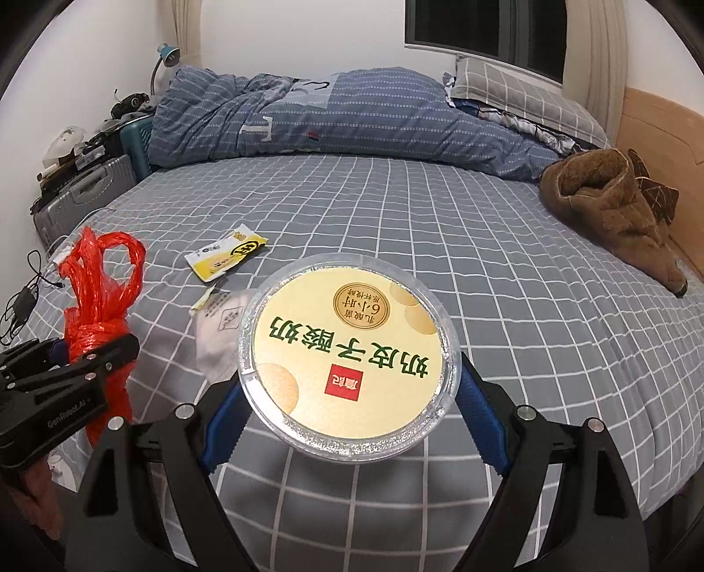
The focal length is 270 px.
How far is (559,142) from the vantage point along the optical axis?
0.647 metres

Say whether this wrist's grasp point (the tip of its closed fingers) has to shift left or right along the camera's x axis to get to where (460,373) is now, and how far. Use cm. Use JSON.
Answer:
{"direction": "right", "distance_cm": 3.9}

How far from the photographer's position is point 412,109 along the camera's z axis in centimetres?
67.5

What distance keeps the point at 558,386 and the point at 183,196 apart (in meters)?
0.821

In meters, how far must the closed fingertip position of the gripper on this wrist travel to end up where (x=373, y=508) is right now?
0.112

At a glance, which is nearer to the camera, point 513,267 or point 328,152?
point 513,267

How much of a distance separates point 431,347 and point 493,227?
1.445 ft

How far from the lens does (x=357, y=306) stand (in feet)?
0.351

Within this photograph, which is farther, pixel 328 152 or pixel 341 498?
pixel 328 152

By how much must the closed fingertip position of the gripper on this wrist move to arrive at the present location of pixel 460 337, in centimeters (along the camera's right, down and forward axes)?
(10.3, 1.4, 13.0)

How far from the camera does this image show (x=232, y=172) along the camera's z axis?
0.700m

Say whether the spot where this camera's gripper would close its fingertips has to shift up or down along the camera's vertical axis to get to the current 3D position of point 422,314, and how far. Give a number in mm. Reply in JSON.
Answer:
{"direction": "up", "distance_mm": 25}

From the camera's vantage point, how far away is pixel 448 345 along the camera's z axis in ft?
0.336

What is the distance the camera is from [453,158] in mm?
737

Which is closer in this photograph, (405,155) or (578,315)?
(578,315)

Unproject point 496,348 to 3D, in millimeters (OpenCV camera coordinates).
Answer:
(141, 63, 247)

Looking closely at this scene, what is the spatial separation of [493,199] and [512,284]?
0.348m

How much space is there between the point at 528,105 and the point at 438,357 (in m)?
0.997

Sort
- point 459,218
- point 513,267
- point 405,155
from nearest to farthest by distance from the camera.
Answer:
point 513,267 < point 459,218 < point 405,155

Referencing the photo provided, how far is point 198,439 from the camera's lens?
0.061 meters

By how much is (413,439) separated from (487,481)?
0.448 ft

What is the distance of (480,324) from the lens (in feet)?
0.894

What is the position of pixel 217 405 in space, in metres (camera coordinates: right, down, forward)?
(-0.047, 0.040, 0.075)

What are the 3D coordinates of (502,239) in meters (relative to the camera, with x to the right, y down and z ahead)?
(0.250, -0.083, 0.421)

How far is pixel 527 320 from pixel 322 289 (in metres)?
0.272

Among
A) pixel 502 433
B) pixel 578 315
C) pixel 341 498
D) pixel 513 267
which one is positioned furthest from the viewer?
pixel 513 267

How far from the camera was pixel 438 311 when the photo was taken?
0.111 m
